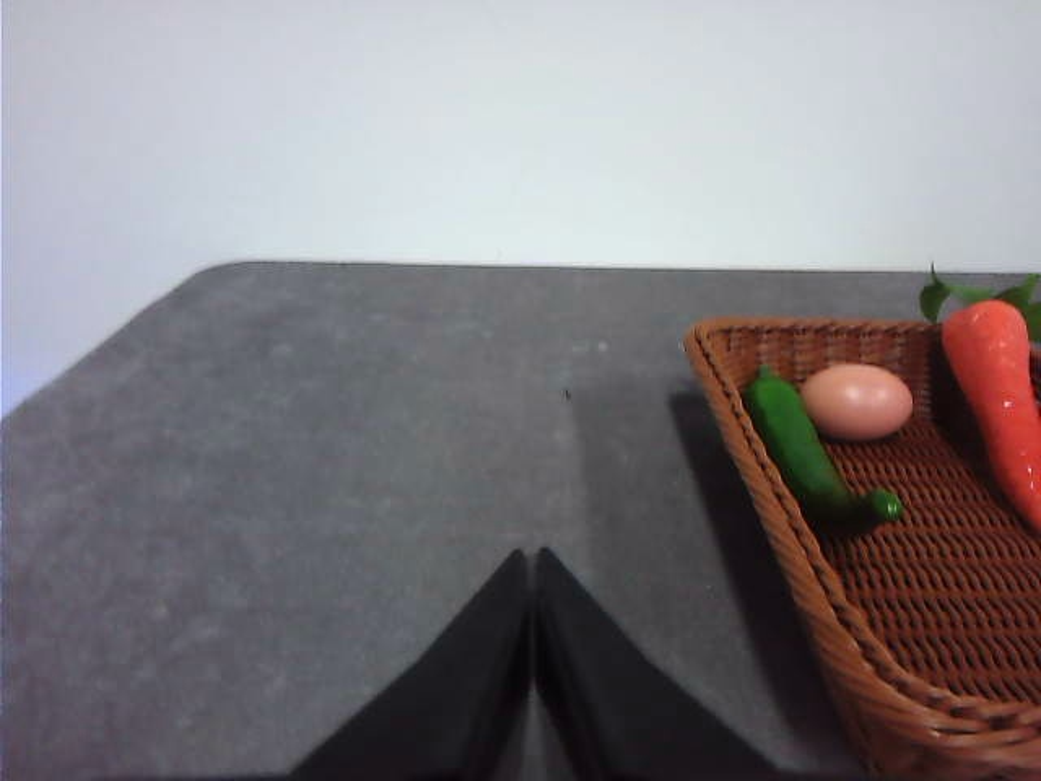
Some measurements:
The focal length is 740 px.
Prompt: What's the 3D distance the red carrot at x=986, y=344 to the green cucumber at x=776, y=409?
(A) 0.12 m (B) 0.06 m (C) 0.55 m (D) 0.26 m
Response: A

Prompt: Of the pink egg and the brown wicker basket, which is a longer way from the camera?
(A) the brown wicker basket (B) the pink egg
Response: B

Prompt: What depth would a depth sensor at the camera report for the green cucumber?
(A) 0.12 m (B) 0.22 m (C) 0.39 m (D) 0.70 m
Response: C

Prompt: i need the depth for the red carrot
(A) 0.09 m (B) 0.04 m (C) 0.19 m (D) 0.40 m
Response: D

